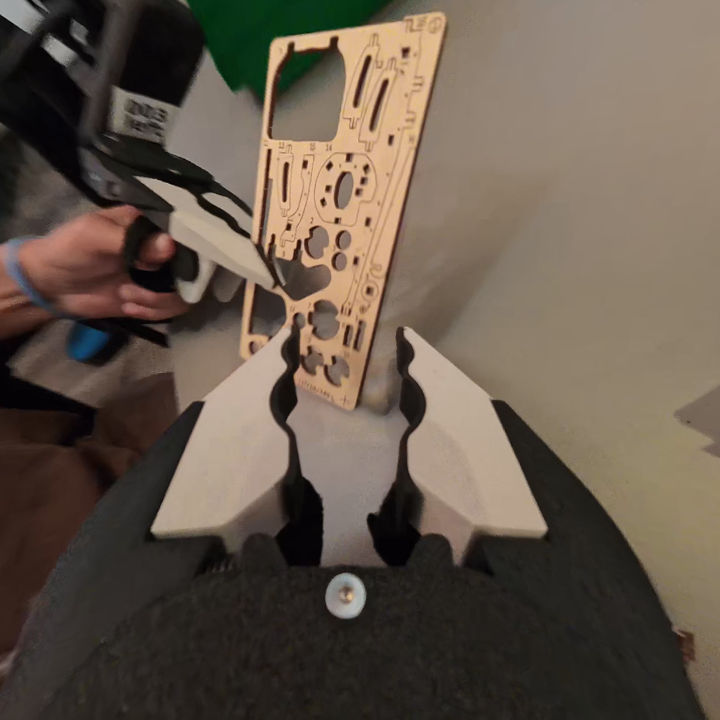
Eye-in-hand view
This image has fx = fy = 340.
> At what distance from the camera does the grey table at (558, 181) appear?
19.2 cm.
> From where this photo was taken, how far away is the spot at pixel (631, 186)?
17.5 cm.
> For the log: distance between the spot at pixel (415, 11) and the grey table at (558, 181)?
23.5 cm.
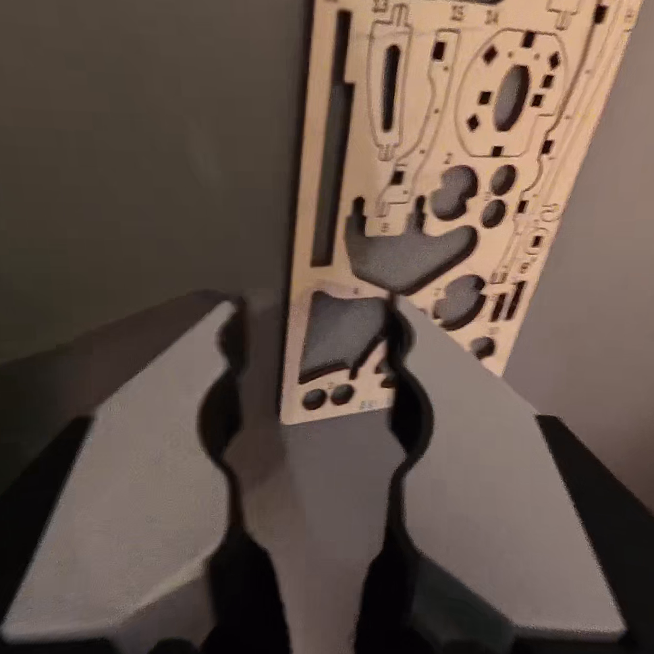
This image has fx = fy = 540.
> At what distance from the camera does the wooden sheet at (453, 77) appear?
13.8 cm.
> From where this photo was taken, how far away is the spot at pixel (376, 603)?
27.3 cm.
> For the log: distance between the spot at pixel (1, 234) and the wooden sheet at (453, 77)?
11.1 cm.
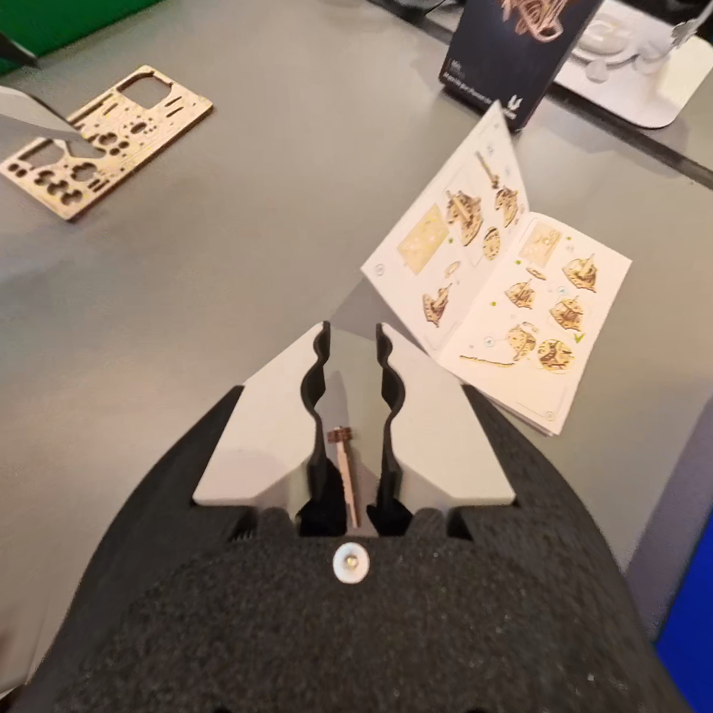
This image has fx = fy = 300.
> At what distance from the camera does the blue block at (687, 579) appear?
17.4 cm.
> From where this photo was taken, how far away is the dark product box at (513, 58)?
24.6 cm.
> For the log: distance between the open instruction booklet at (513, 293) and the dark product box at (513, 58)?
19.8 cm.
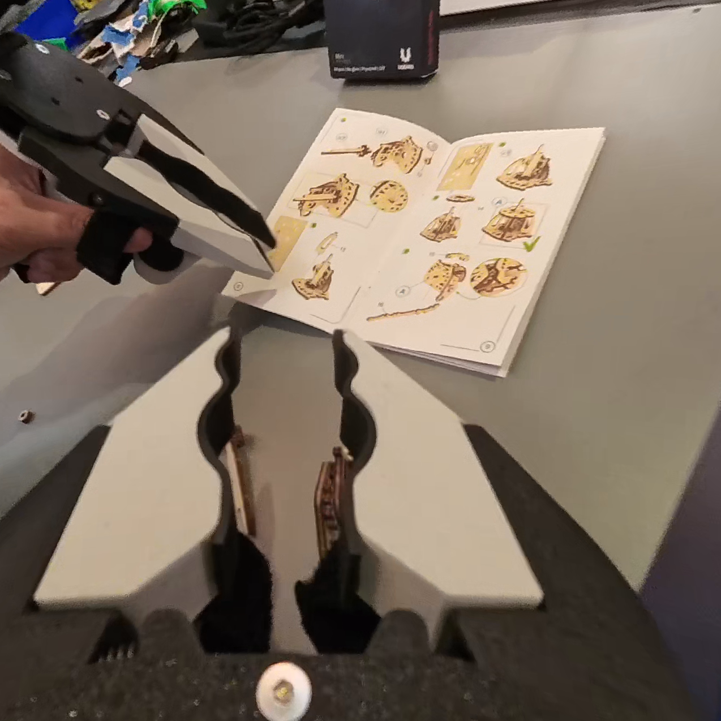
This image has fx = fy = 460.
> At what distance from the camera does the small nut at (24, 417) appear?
30.3 cm.
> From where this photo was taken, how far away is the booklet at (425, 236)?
28.3 cm.
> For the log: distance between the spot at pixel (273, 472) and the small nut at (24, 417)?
21.9 cm.
